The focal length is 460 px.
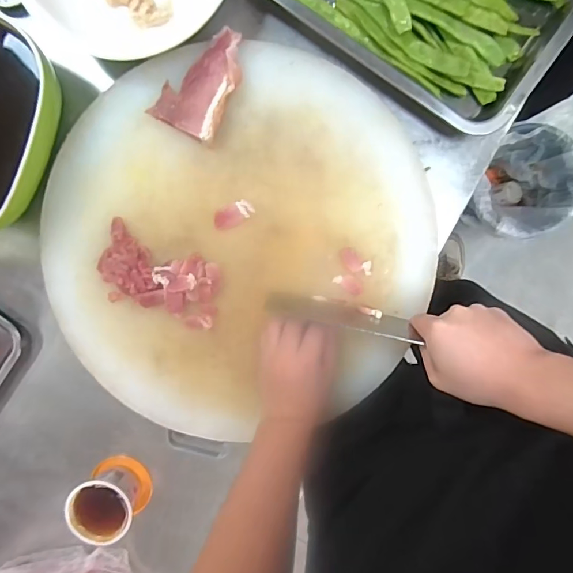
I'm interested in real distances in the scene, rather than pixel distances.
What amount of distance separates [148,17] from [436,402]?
54.0cm

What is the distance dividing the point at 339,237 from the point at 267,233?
0.280 ft

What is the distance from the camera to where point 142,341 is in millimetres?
564

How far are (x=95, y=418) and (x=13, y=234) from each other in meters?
0.266

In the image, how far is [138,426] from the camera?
624 mm

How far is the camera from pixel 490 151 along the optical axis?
546 mm

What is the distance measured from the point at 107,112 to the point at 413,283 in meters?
0.408

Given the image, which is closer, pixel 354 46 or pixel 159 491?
pixel 354 46

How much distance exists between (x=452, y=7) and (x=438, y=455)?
455mm

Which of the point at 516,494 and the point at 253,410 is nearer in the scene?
the point at 516,494

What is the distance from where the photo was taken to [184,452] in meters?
0.589

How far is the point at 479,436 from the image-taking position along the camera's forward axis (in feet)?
1.270

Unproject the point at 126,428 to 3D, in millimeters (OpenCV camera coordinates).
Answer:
(-219, 194, 628)

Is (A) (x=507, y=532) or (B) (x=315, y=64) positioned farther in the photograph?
(B) (x=315, y=64)

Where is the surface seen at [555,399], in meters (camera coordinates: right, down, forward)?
(0.208, 0.087, 0.355)

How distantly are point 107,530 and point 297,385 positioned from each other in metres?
0.312

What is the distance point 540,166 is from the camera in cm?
112.5

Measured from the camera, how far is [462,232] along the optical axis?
4.366 feet

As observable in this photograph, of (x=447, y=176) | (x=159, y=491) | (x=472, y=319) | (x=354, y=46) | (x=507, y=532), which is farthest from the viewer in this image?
(x=159, y=491)

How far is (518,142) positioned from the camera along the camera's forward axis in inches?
42.64

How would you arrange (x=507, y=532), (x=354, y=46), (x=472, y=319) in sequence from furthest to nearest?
(x=354, y=46) → (x=472, y=319) → (x=507, y=532)

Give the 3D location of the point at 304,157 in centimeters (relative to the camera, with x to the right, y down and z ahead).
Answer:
(2.1, -14.8, 52.7)

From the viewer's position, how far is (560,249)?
1.324 metres
